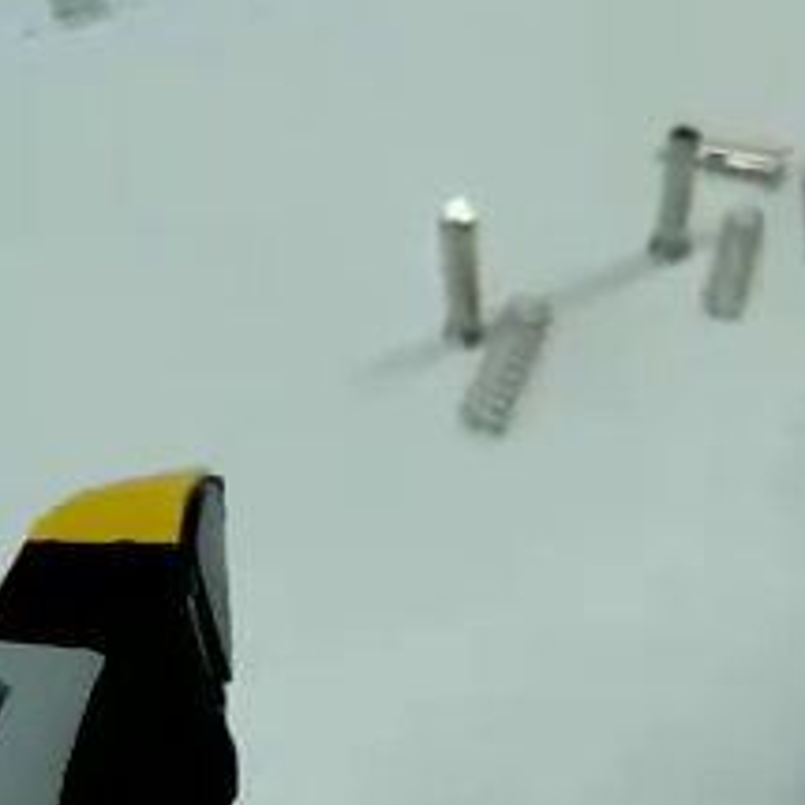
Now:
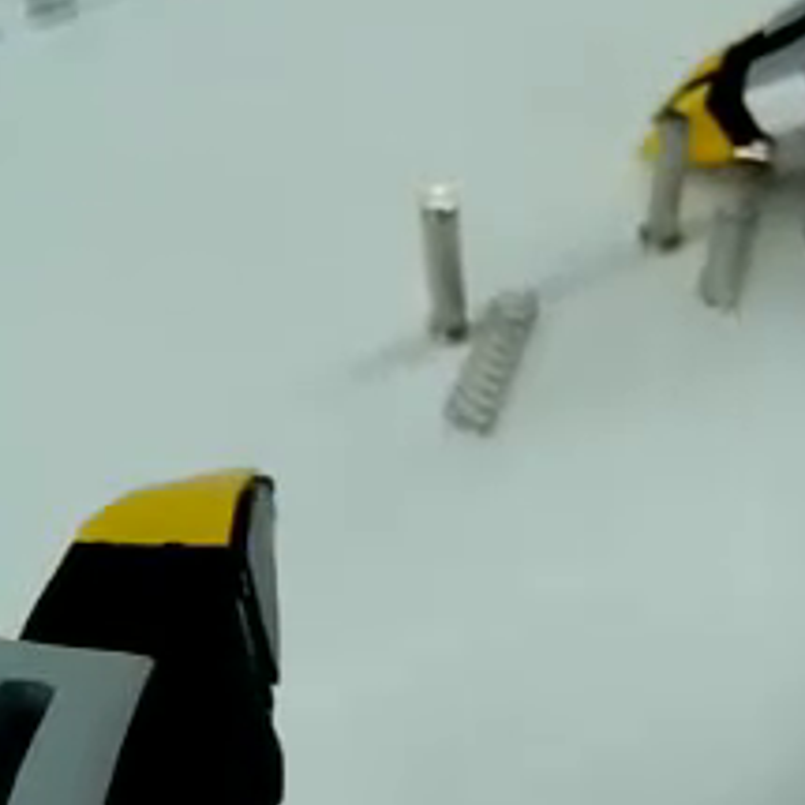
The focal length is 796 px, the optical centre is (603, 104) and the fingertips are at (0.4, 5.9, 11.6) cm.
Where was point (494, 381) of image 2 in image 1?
[507, 383]
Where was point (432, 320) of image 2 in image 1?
[447, 324]
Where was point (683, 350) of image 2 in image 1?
[690, 357]
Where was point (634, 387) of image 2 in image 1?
[641, 392]
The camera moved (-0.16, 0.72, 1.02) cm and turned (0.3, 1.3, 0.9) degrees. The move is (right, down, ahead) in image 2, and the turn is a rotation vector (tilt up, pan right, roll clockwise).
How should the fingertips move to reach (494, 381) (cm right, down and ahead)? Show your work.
In image 1: (507, 383)
Lens distortion: too large to triangulate
Estimated depth ≈ 24.4 cm
Right of the camera ≈ -3.5 cm
Down from the camera ≈ 8.9 cm
Offset = (right, down, depth) − fingertips = (-3.5, 8.9, 24.4) − (0.4, 5.9, 11.6) = (-3.9, 3.0, 12.8) cm
Between the fingers? no
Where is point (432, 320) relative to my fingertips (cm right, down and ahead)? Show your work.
In image 1: (447, 324)
Lens distortion: too large to triangulate
Estimated depth ≈ 25.6 cm
Right of the camera ≈ -5.8 cm
Down from the camera ≈ 7.2 cm
Offset = (right, down, depth) − fingertips = (-5.8, 7.2, 25.6) − (0.4, 5.9, 11.6) = (-6.2, 1.3, 14.0) cm
Between the fingers? no
